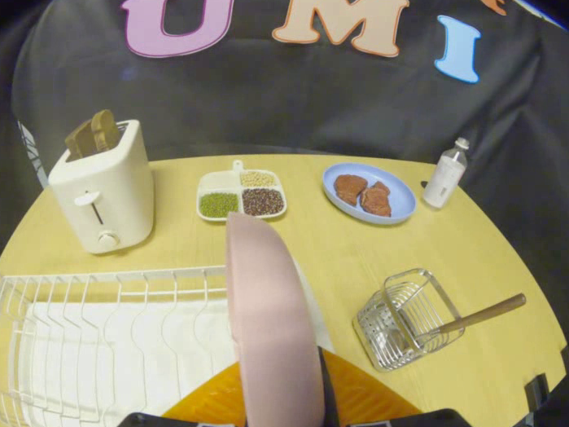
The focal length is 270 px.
1. Locate a wooden spoon handle with one point.
[483, 314]
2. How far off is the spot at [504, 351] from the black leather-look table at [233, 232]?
This photo doesn't show any black leather-look table.
3. Where in the image can you see the dish rack?
[92, 342]
4. How far does the spot at [242, 77] lie from the point of view of this shot?
611 millimeters.
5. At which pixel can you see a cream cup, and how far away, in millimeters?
I'd need a view that shows the cream cup, and this one doesn't.
6. Point to the table.
[483, 374]
